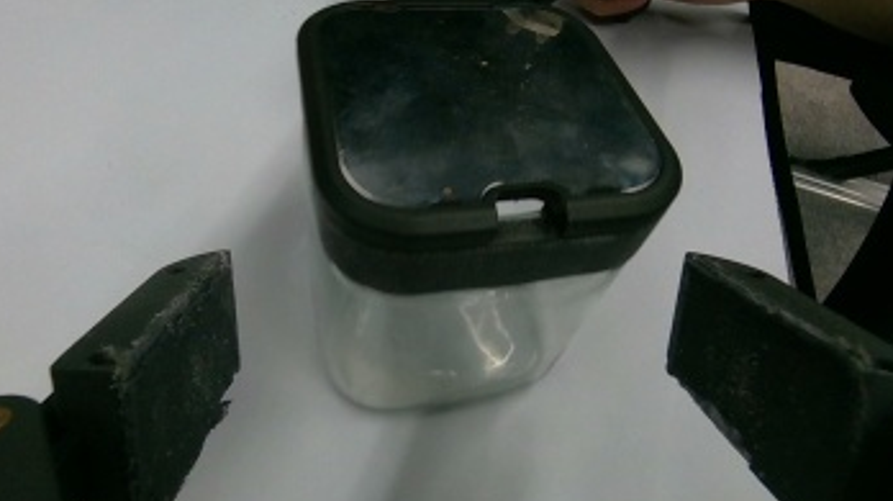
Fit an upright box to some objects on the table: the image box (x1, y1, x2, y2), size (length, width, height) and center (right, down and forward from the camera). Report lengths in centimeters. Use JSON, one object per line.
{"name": "clear jar with black lid", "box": [300, 3, 680, 409], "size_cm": [7.5, 7.4, 8.7], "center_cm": [0.1, -0.6, 15.6]}

